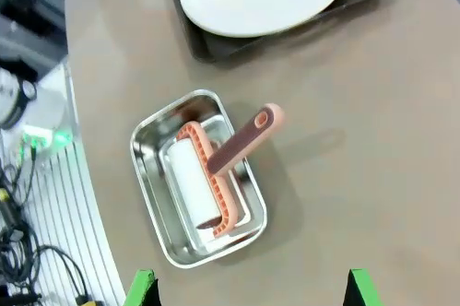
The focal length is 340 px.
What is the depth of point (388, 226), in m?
0.35
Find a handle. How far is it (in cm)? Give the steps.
Location: (260, 127)
Endpoints: (237, 131), (253, 148)
Span in the image = √((253 - 237)² + (148 - 131)²) = 23 px
Actual span ≈ 2.2 cm
Distance from the camera = focal length × actual span / span in the image = 340 × 2.2 / 23 = 32.5 cm
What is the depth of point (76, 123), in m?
0.68
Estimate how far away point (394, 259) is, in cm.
34.6
